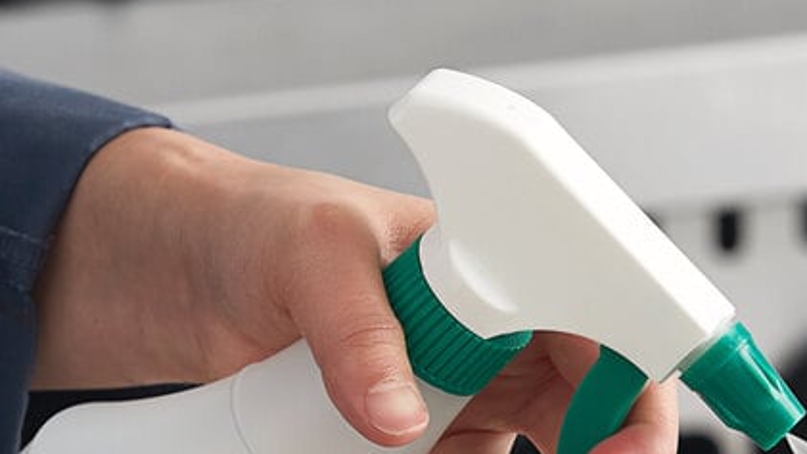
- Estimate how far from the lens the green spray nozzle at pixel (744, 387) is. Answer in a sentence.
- It's roughly 796 mm from the lens.
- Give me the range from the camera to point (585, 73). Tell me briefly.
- Maybe 1101 mm.
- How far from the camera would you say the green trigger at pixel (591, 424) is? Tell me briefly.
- Close to 844 mm.
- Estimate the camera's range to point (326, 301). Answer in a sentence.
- Its depth is about 841 mm.
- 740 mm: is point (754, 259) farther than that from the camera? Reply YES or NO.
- YES
